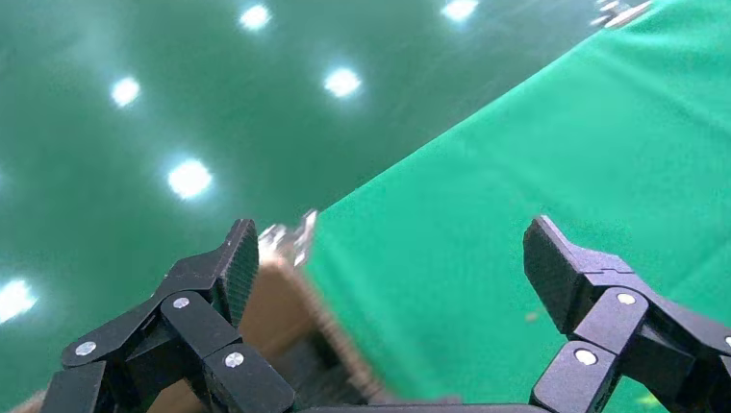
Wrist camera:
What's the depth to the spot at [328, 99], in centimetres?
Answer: 60.6 centimetres
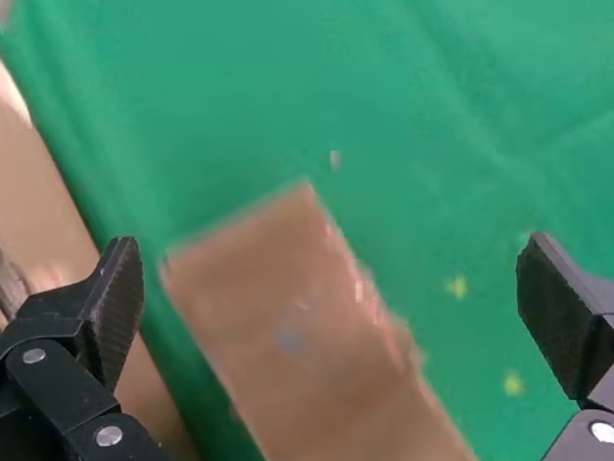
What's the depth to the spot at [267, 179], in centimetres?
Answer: 39.8 centimetres
